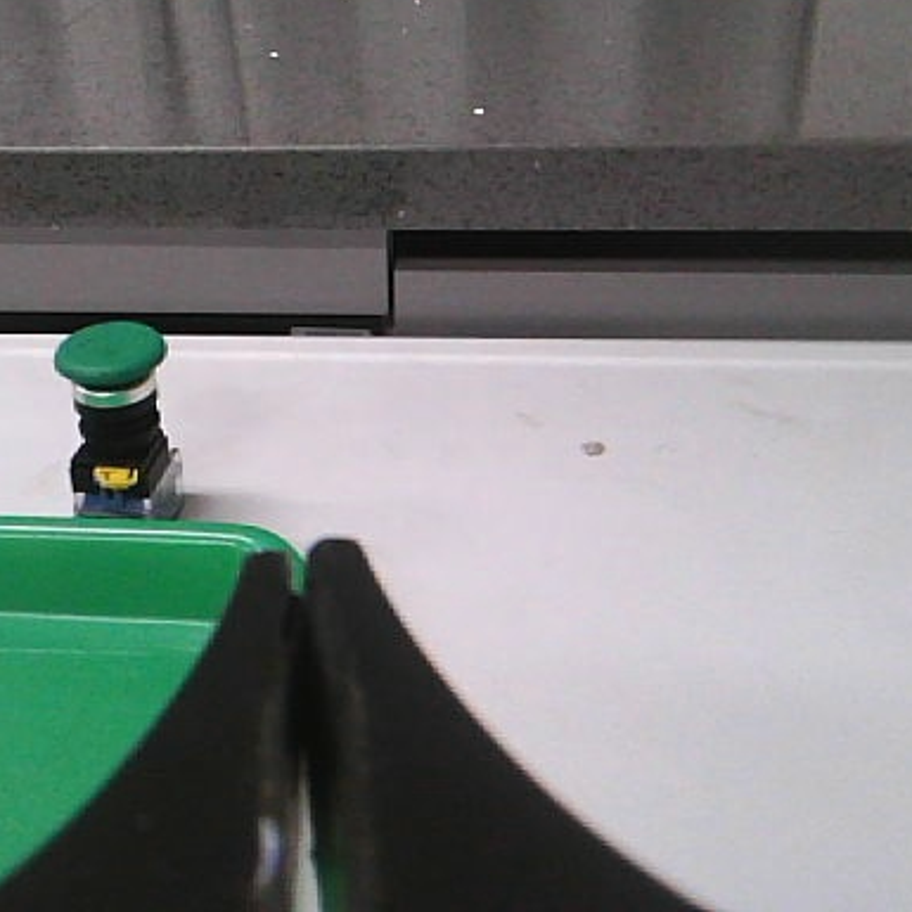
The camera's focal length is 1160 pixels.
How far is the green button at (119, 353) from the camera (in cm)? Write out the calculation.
Real size ≈ 3.7 cm
Edges: (55, 363), (165, 347)
Apparent size = √((165 − 55)² + (363 − 347)²) = 111 px
Distance from the camera = focal length × real size / apparent size = 1160 × 3.7 / 111 = 38.7 cm
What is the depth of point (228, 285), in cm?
56.7
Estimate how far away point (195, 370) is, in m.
0.539
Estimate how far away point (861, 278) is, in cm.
52.7
